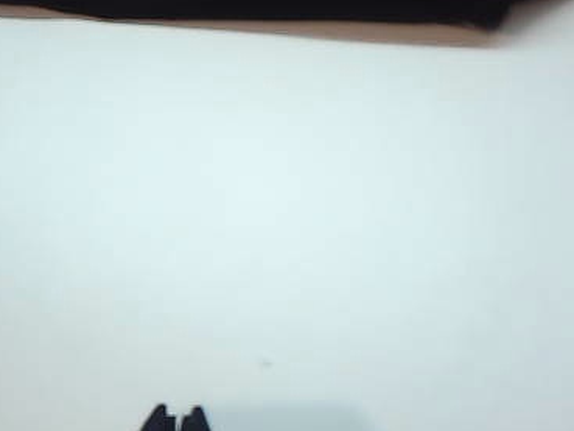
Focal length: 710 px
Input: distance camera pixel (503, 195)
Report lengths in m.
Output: Roughly 0.297 m from the viewpoint.
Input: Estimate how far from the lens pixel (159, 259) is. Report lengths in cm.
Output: Approximately 33.3 cm.
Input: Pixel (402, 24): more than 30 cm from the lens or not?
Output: Yes.
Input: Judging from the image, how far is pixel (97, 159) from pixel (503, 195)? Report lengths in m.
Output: About 0.214 m, straight-line.
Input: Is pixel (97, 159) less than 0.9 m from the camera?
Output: Yes.
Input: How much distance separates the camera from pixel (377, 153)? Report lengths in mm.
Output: About 328 mm.
